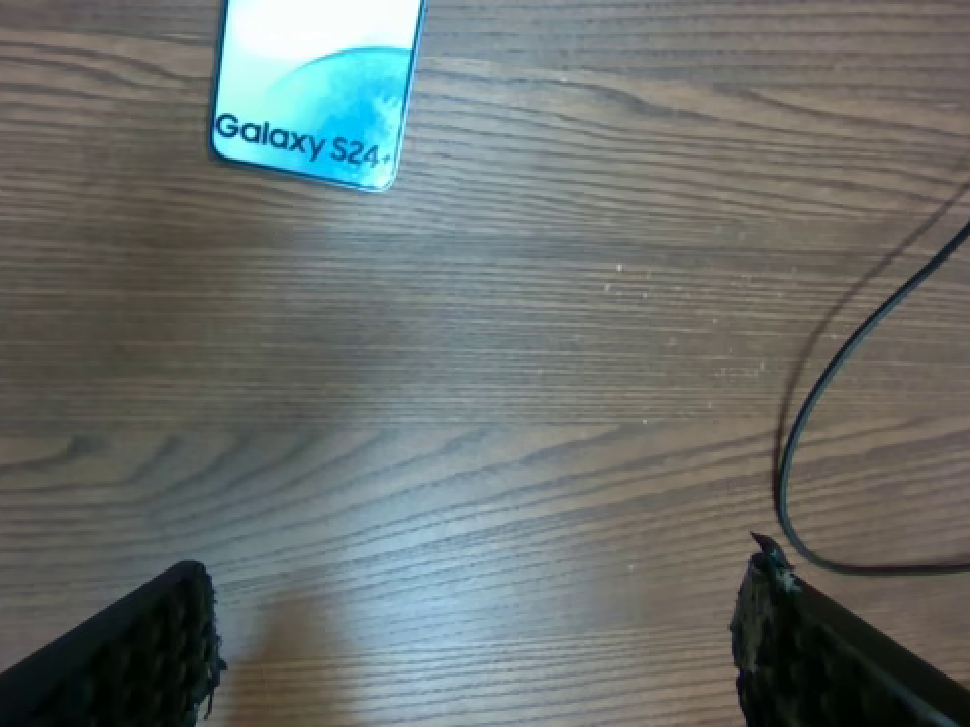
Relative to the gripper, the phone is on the left.
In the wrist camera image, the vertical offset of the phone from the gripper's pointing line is seven centimetres up.
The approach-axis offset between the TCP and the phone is twenty-one centimetres.
